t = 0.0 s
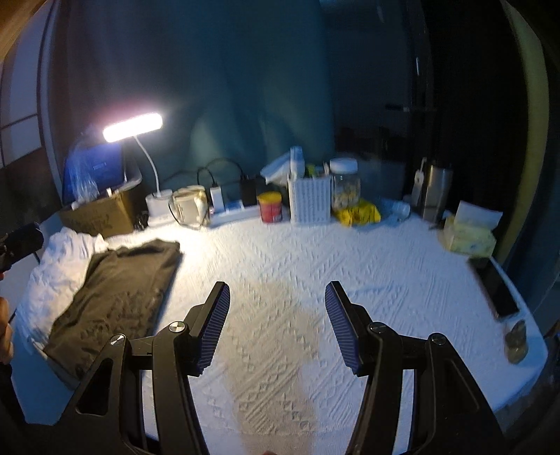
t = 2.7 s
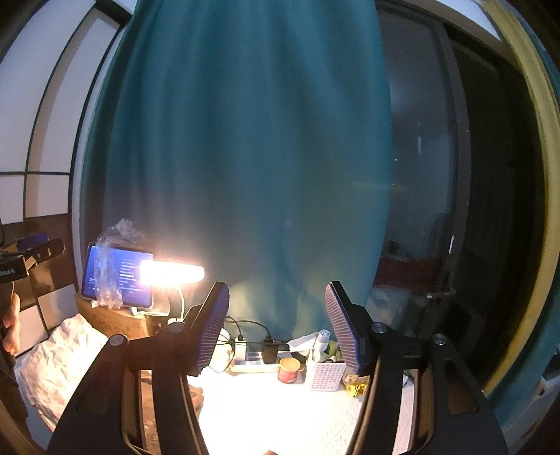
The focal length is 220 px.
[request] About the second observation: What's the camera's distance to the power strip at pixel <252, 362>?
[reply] 0.528 m from the camera.
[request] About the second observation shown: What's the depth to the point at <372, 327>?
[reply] Looks like 0.073 m.
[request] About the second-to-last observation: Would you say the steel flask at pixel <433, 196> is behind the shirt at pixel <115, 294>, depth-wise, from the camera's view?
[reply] Yes
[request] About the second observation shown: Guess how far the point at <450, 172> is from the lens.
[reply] The point at <450, 172> sits about 0.488 m away.
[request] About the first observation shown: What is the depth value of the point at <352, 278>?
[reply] I'd say 0.347 m.
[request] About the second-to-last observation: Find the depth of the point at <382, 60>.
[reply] It's about 0.422 m away.
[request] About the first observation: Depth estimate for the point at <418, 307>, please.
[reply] Its depth is about 0.267 m.
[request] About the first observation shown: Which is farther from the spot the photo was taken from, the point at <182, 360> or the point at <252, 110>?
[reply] The farther one is the point at <252, 110>.
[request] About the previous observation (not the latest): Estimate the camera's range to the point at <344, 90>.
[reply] The depth is 0.500 m.
